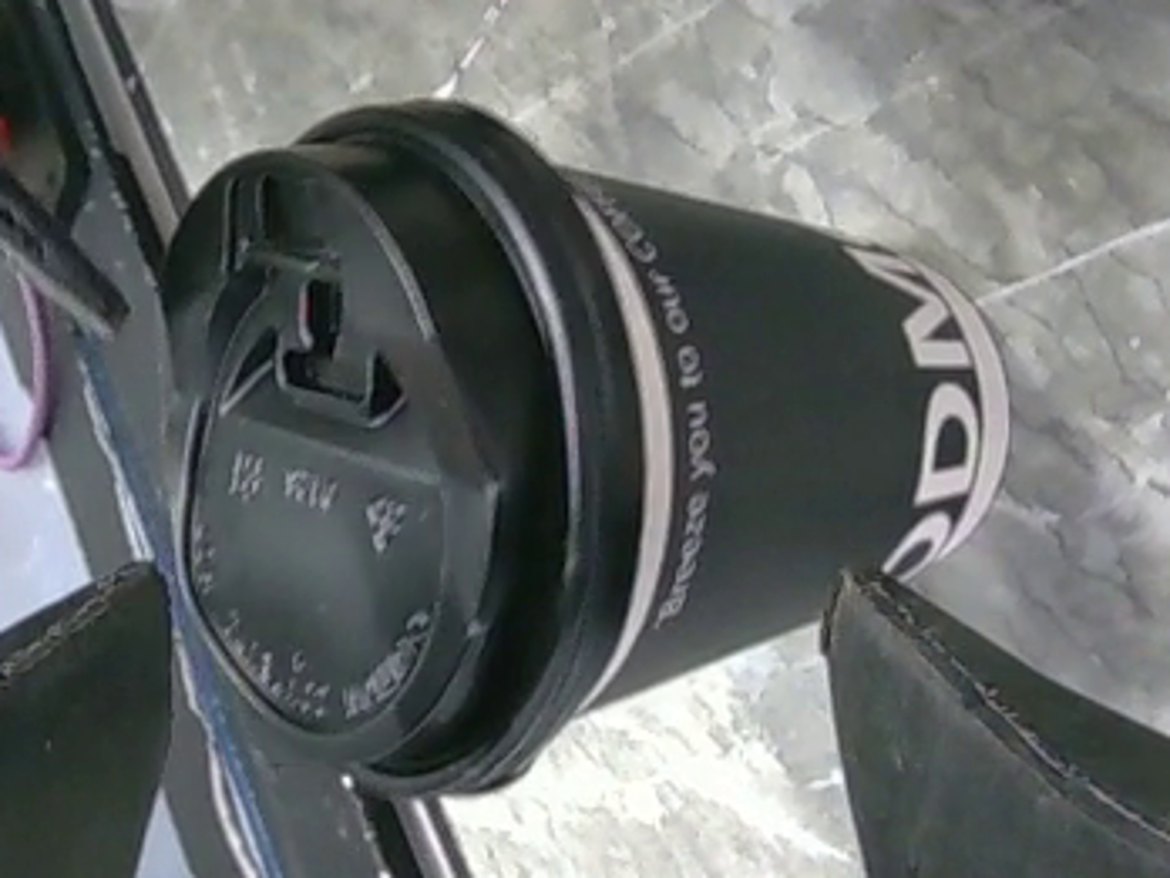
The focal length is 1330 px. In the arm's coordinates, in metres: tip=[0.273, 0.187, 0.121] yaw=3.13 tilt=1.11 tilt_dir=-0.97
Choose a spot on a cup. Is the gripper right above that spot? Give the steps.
Cup: pixel (532, 439)
Going straight down, the gripper lands at: (498, 597)
Gap right in the image: about 0.008 m
Gap up in the image: about 0.018 m
Image right, in the arm's axes = (cos(yaw), sin(yaw)) = (cos(3.13), sin(3.13)) = (-1.000, 0.012)
Image up, in the arm's axes = (-sin(yaw), cos(yaw)) = (-0.012, -1.000)
Move = gap right * image right + gap up * image up = 0.008 * (-1.000, 0.012) + 0.018 * (-0.012, -1.000) = (-0.008, -0.018) m
New position = tip + move = (0.273, 0.187) + (-0.008, -0.018) = (0.265, 0.169) m
Length of the move = sqrt((-0.008)^2 + (-0.018)^2) = 0.01970 m
Lined up (within 0.02 m)? 0.01970 < 0.02, so yes
